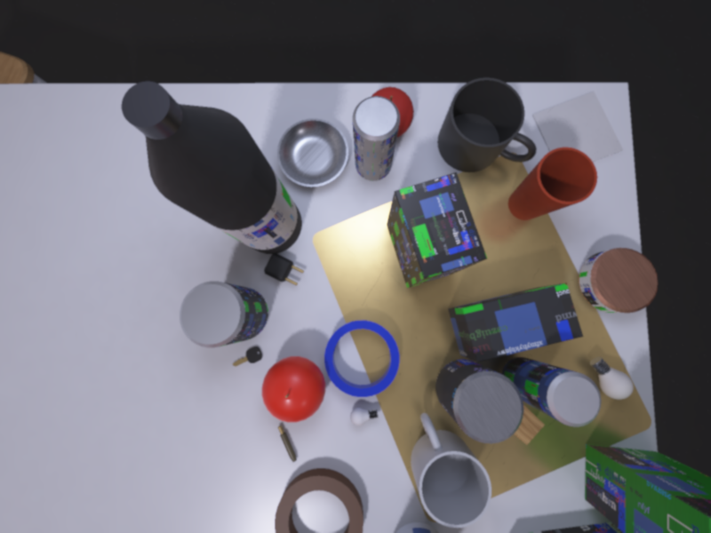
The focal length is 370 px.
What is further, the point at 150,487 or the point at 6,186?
the point at 6,186

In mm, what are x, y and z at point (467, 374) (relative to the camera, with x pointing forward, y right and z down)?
(409, 123, 118)

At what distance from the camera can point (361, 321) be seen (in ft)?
1.613

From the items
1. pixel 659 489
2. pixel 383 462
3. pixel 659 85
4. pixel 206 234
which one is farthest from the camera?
pixel 659 85

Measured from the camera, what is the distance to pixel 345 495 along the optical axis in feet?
1.532

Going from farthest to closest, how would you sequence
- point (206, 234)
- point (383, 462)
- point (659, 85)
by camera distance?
point (659, 85) → point (206, 234) → point (383, 462)

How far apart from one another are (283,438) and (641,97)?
5.383 ft

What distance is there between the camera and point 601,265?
482 millimetres

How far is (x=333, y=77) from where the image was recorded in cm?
138.5

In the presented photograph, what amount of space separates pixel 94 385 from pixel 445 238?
509 mm

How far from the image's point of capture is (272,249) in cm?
49.7

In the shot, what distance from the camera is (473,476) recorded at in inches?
18.45

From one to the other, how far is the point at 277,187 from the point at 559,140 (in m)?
0.416

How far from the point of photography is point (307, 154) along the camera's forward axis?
0.544m

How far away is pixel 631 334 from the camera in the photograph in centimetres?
50.5

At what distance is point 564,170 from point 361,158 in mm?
250

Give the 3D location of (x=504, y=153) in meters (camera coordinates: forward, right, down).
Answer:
(0.515, 0.205, -0.156)

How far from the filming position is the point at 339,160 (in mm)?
537

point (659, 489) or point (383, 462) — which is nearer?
point (659, 489)

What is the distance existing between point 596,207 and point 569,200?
113 millimetres

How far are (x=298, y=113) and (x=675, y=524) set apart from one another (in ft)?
2.093

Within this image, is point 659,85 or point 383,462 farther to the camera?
point 659,85

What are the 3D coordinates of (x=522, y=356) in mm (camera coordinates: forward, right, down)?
(504, 225, 122)
